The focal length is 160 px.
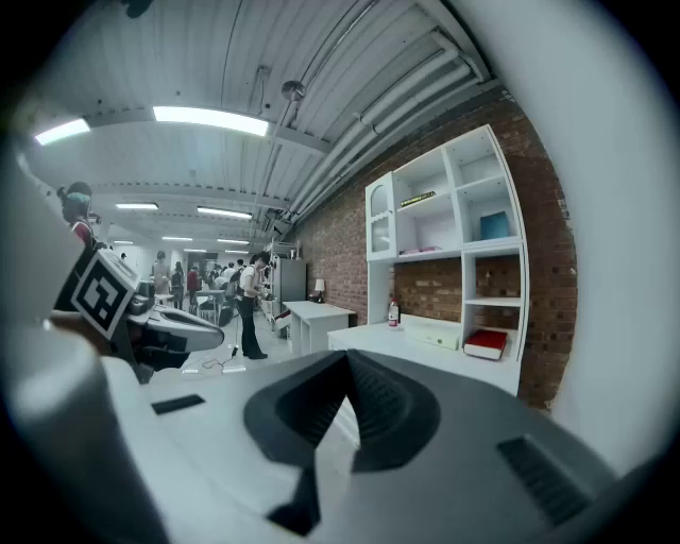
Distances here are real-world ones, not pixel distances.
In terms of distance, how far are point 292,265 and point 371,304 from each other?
2.181 m

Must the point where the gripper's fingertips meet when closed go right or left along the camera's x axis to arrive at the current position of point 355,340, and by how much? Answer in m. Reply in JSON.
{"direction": "right", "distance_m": 0.078}

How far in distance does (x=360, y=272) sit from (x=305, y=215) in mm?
2339

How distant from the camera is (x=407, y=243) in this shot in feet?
3.551

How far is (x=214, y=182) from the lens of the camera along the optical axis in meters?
2.419

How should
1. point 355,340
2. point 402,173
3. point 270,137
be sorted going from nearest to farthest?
point 355,340 → point 402,173 → point 270,137

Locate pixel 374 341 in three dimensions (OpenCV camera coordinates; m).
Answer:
(0.182, 0.418, 0.877)

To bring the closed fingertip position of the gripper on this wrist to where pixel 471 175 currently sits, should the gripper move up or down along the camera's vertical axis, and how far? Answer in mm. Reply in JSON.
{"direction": "up", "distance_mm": 676}

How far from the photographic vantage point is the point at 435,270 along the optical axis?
1093 millimetres

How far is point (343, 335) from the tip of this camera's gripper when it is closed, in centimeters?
96.0

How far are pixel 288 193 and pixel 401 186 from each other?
9.379 ft

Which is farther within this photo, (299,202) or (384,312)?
(299,202)

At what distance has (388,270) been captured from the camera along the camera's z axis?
138.3 cm

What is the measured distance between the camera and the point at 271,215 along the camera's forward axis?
3885mm

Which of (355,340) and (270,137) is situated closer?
(355,340)

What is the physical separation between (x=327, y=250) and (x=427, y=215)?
5.681ft

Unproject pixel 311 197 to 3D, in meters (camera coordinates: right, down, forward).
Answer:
(-0.531, -1.231, 2.536)

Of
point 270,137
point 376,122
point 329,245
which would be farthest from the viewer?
point 329,245

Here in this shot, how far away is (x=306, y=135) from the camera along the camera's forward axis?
5.472ft

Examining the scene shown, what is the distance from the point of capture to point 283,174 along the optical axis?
8.296 ft

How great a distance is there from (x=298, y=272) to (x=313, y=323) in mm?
1687

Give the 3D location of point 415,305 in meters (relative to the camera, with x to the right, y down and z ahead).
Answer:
(0.588, 0.288, 1.216)

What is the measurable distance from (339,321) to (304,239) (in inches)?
90.19

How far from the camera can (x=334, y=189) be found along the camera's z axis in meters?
2.447

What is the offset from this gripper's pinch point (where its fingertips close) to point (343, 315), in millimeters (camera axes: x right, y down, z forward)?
(12, 461, 1673)

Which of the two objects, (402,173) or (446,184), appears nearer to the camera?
(446,184)

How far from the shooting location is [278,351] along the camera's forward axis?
90.57 inches
